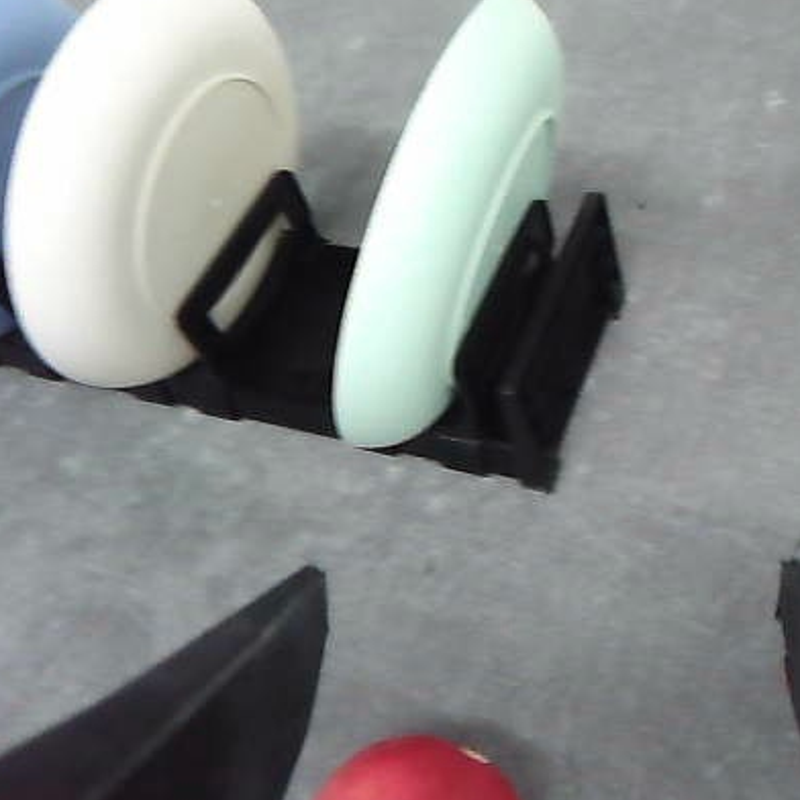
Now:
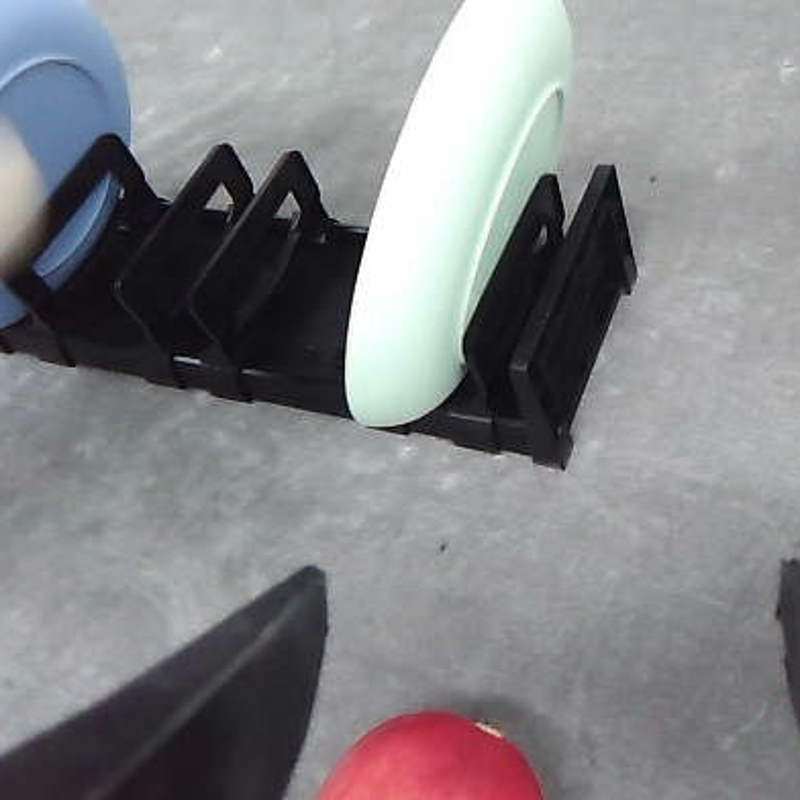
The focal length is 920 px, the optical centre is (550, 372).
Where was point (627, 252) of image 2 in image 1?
[615, 277]
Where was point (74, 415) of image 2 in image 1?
[60, 430]
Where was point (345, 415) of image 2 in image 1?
[333, 435]
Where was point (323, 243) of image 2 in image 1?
[311, 262]
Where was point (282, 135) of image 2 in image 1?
[272, 154]
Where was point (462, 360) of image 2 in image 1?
[451, 381]
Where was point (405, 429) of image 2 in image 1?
[393, 450]
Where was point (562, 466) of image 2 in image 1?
[549, 489]
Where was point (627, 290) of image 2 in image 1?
[615, 316]
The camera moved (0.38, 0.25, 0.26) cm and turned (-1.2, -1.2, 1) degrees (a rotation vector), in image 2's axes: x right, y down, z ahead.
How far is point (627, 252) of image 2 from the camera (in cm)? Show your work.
In image 1: (615, 277)
Lens distortion: small
Corrected for the turn = (615, 277) rotated by (1.2, 1.2, -1) degrees = (633, 256)
Shift in x = 633 - 627 = 6 px, too small to triangulate
Estimated depth ≈ 46.9 cm
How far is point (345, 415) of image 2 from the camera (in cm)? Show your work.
In image 1: (333, 435)
Lens distortion: small
Corrected for the turn = (333, 435) rotated by (1.2, 1.2, -1) degrees = (354, 419)
Shift in x = 354 - 345 = 9 px, too small to triangulate
Estimated depth ≈ 46.5 cm
